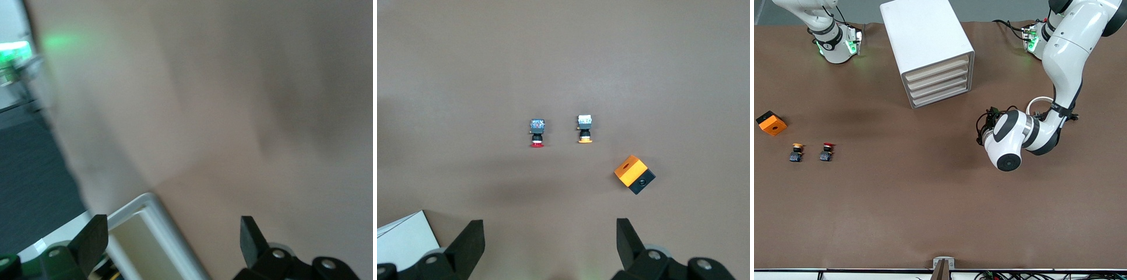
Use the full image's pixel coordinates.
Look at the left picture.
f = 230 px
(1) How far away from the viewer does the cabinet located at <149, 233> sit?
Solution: Approximately 35.4 centimeters
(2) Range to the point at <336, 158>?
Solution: Approximately 15.3 centimeters
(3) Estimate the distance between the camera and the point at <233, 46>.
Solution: Approximately 17.2 centimeters
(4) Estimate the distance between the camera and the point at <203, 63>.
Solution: Approximately 19.7 centimeters
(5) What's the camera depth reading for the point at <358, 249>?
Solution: Approximately 16.7 centimeters
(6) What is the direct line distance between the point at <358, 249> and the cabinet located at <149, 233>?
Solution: Approximately 27.2 centimeters
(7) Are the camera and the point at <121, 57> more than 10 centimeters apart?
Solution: Yes
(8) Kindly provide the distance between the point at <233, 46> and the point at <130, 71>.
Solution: Approximately 14.8 centimeters
